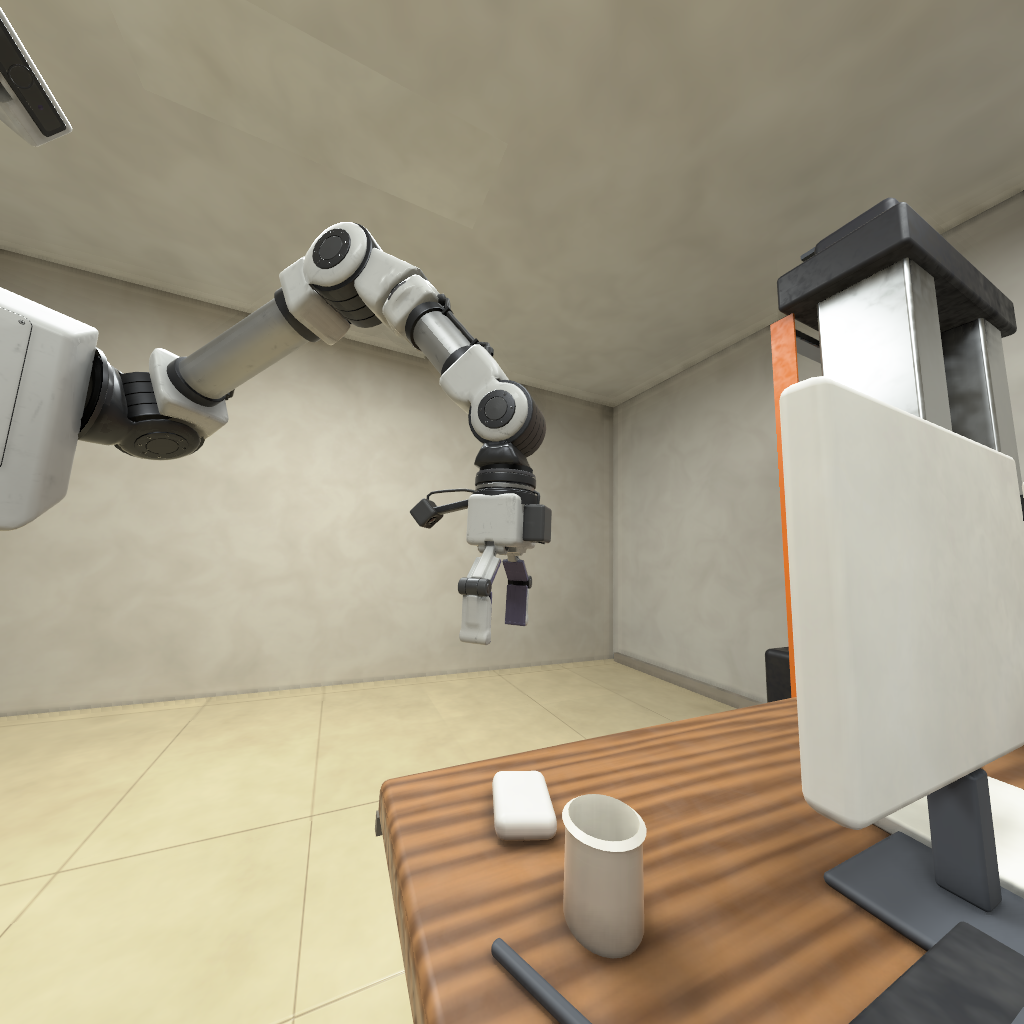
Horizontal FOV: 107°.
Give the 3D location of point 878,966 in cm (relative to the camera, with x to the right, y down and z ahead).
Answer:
(37.0, 45.9, 37.6)

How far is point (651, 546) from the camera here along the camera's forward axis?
4.20 meters

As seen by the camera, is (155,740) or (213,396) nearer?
(213,396)

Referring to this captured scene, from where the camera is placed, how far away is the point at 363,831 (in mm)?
1568

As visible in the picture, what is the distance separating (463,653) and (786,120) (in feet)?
14.04

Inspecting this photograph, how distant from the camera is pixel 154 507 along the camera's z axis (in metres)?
2.91

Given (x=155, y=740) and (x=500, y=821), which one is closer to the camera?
(x=500, y=821)

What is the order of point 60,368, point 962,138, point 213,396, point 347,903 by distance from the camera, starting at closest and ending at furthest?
1. point 60,368
2. point 213,396
3. point 347,903
4. point 962,138

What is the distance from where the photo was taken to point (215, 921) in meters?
1.17

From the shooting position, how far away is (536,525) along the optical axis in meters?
0.35

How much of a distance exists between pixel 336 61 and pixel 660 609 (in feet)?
14.75

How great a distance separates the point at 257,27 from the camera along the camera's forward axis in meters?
1.51

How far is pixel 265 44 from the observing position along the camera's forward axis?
5.105ft

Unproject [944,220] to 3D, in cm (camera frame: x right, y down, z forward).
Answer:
(256.9, -173.1, 221.3)

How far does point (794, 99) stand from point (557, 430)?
10.260 feet

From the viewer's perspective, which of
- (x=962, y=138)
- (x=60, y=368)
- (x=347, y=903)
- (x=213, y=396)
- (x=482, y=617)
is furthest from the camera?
(x=962, y=138)

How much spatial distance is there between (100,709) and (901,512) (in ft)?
13.97

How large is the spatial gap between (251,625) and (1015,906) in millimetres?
3856

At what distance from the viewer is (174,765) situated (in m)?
1.99

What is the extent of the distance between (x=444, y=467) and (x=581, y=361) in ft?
5.97

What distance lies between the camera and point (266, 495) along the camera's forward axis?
10.606 ft

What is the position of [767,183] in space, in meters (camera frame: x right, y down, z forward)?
(1.398, -1.798, 2.040)

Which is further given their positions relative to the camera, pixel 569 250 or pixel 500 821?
pixel 569 250
